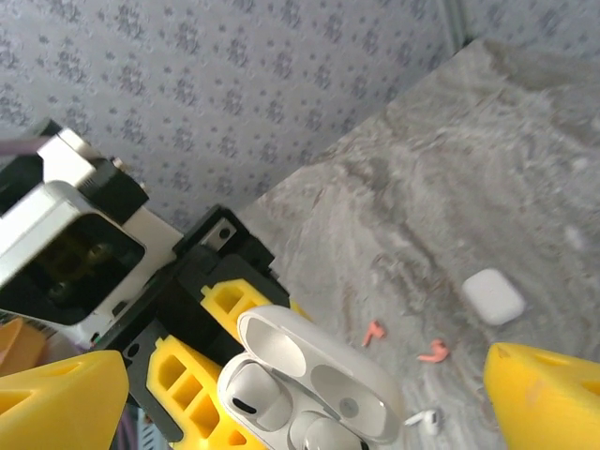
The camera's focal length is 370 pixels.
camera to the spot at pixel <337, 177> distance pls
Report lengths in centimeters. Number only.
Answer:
65.5
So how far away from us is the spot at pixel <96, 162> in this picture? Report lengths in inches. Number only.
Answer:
5.5
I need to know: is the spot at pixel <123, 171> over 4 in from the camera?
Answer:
yes
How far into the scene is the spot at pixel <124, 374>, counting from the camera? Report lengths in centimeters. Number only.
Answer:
9.4
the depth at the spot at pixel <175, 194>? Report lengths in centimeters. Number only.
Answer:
73.8
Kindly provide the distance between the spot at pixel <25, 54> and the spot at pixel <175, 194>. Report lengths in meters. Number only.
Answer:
0.317
